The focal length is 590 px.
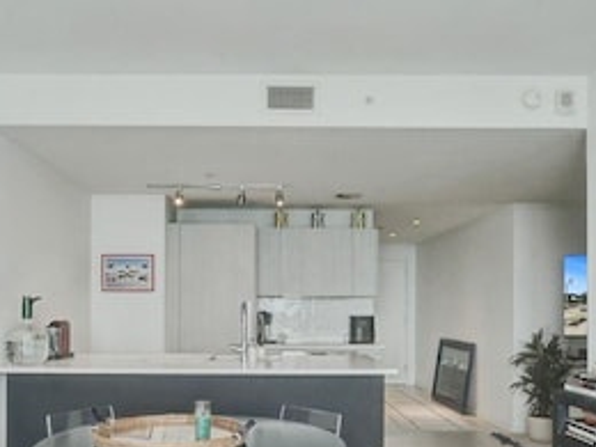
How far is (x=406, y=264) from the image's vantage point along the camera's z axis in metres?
10.1

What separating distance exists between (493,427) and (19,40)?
586 cm

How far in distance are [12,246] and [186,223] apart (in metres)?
2.68

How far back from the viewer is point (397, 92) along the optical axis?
12.5 ft

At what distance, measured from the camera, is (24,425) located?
3.70m

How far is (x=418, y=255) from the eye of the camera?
9985 millimetres

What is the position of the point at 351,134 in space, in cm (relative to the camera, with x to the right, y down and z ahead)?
(33, -54, 390)

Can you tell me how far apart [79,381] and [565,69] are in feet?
11.9

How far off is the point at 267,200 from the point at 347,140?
2350mm

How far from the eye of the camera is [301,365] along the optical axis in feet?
13.0

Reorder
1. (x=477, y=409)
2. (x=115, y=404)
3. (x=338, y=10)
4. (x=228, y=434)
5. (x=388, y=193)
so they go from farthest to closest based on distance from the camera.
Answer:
1. (x=477, y=409)
2. (x=388, y=193)
3. (x=115, y=404)
4. (x=338, y=10)
5. (x=228, y=434)

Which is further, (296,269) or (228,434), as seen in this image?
(296,269)

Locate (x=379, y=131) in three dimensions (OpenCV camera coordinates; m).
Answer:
(0.50, -0.55, 3.85)

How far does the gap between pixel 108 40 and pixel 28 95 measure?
2.64ft

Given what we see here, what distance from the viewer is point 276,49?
3.43 metres

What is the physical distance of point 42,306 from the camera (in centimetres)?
450

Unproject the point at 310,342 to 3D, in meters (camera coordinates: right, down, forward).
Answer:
(0.15, 1.51, 7.23)

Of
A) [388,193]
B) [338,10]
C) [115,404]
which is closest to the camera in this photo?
[338,10]

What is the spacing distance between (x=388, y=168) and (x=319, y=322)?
122 inches

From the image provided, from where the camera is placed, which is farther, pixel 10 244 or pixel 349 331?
pixel 349 331

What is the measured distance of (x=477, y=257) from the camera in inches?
299

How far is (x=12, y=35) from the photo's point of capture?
327 centimetres

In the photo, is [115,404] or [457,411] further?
[457,411]
